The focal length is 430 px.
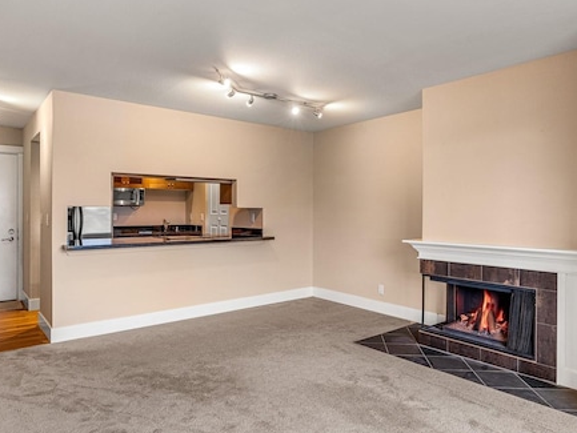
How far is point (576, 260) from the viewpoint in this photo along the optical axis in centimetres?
312

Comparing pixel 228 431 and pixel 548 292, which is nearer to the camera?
pixel 228 431

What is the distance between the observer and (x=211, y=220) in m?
6.09

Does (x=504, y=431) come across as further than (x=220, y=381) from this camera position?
No

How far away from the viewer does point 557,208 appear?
3335 millimetres

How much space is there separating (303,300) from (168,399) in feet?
11.3

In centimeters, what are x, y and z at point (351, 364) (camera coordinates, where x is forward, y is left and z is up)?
(365, -54, -127)

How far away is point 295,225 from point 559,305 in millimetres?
3744

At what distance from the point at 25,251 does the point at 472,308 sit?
19.5 ft

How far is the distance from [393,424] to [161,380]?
1.78 meters

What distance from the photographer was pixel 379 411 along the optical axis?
2774 millimetres

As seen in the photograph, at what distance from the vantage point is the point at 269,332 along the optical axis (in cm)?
465

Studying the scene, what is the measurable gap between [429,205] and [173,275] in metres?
3.03

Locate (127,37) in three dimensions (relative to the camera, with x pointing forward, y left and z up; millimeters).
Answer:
(3083, 1128, 1252)

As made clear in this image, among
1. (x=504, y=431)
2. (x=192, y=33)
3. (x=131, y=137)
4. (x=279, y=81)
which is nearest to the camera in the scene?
(x=504, y=431)

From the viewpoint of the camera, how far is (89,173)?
4614 mm

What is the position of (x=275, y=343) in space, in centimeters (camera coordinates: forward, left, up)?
(427, 13, -126)

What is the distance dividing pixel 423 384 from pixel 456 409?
43 cm

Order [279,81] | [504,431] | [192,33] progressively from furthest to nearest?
[279,81] > [192,33] > [504,431]

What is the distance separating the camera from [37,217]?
608cm

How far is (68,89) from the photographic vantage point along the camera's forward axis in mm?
4378

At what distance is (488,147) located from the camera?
3.80m

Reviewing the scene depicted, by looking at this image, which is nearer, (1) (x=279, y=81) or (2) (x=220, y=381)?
(2) (x=220, y=381)
